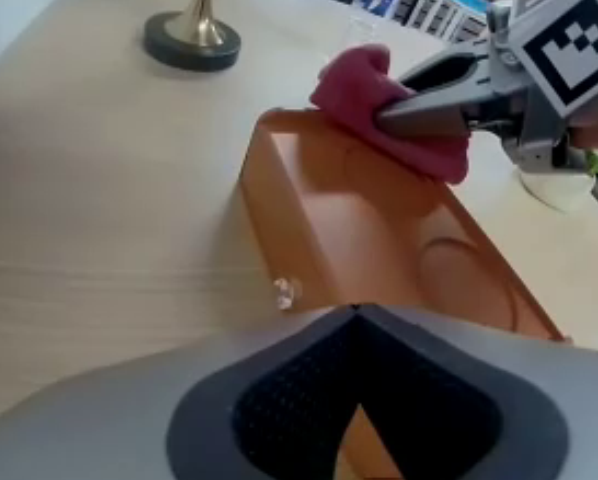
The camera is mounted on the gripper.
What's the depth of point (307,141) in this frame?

24 cm or so.

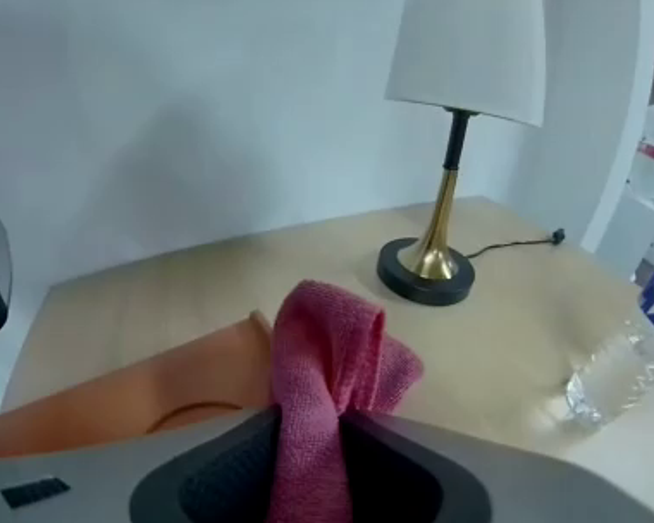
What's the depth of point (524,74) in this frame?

15 cm or so.

